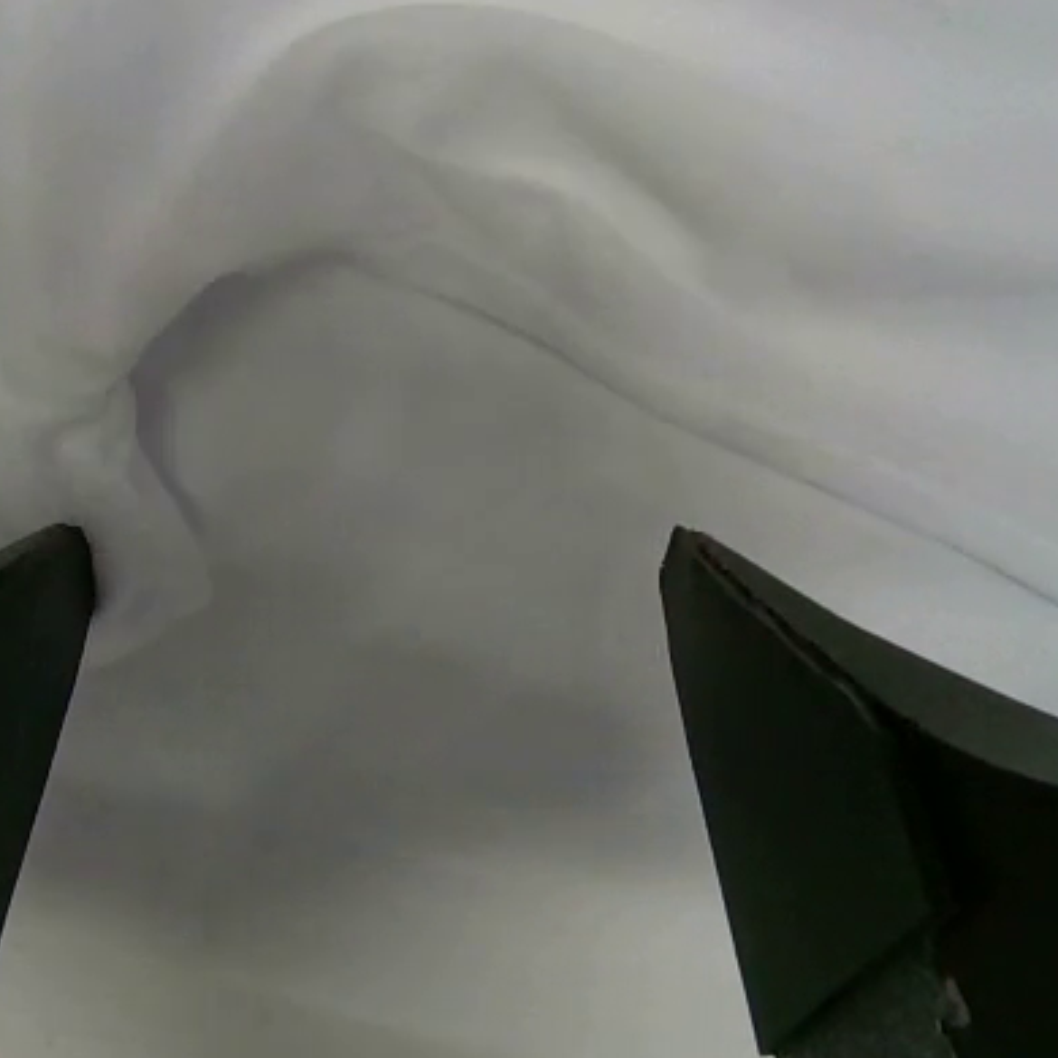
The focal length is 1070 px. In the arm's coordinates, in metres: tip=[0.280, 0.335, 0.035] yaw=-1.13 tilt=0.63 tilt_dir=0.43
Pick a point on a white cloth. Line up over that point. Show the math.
White cloth: at (381, 193)
Going straight down, the gripper lands at: (380, 509)
Gap right in the picture ~ 0.000 m
Gap up in the picture ~ 0.050 m
Picture right, in the arm's axes = (cos(yaw), sin(yaw)) = (cos(-1.13), sin(-1.13)) = (0.427, -0.904)
Picture up, in the arm's axes = (-sin(yaw), cos(yaw)) = (0.904, 0.427)
Move = gap right * picture right + gap up * picture up = 0.000 * (0.427, -0.904) + 0.050 * (0.904, 0.427) = (0.045, 0.021) m
Target = tip + move = (0.280, 0.335) + (0.045, 0.021) = (0.325, 0.356) m
Distance to move = sqrt(0.045**2 + 0.021**2) = 0.050 m
Lined up before moving (within 0.02 m)? 0.050 >= 0.02, so no
